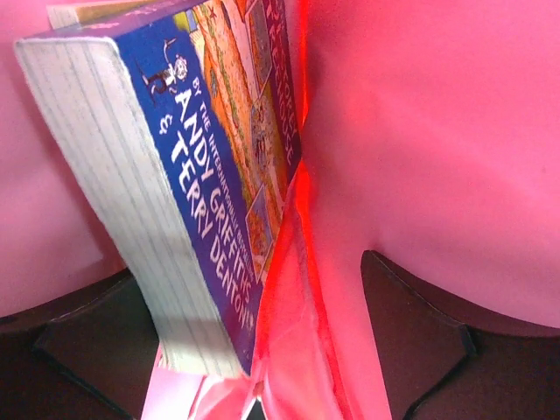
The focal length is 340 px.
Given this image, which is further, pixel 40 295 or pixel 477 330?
pixel 40 295

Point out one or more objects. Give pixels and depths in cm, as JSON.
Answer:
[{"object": "thick blue paperback", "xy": [219, 175], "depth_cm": 11.0}]

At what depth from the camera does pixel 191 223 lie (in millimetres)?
94

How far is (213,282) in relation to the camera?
0.106 m

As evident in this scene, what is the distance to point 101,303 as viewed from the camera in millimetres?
90

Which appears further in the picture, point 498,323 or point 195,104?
point 195,104

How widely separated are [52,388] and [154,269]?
3.9 centimetres

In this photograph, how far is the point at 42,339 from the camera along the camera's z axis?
6.7cm

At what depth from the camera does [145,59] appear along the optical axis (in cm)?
7.4

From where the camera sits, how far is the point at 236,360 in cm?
12.4

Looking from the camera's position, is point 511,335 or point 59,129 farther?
point 59,129

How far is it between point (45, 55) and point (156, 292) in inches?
2.80

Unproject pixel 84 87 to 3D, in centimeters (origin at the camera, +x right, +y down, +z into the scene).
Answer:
(-4.2, -2.7, 7.2)

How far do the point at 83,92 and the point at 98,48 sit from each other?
0.036ft

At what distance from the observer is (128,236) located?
9.7 centimetres

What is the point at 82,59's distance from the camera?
0.069 metres

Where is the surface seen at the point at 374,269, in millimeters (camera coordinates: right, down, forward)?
(35, 21, 131)

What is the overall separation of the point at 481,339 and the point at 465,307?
0.081 feet
